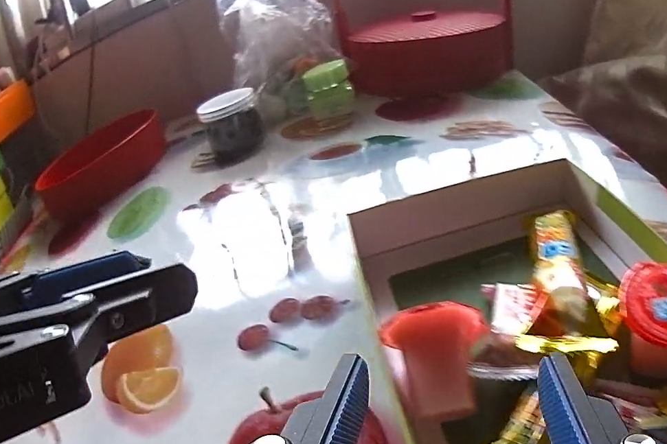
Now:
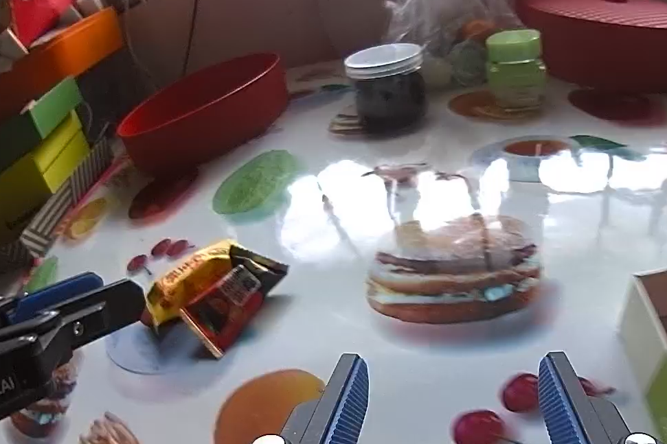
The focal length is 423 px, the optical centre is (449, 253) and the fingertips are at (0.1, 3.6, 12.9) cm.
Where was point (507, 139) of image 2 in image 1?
[315, 150]
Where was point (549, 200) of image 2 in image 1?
[334, 188]
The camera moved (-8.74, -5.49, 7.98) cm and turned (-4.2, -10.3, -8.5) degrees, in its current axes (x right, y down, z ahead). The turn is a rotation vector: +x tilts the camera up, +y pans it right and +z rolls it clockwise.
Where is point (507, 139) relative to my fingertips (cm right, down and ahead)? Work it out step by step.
Match in image 1: (315, 150)
Lens distortion: too large to triangulate
Depth ≈ 32.4 cm
Right of the camera ≈ 4.5 cm
Down from the camera ≈ -9.0 cm
From the fingertips = (right, down, depth) - fingertips = (4.5, -9.0, 32.4) - (0.1, 3.6, 12.9) = (4.4, -12.6, 19.5) cm
Between the fingers? no
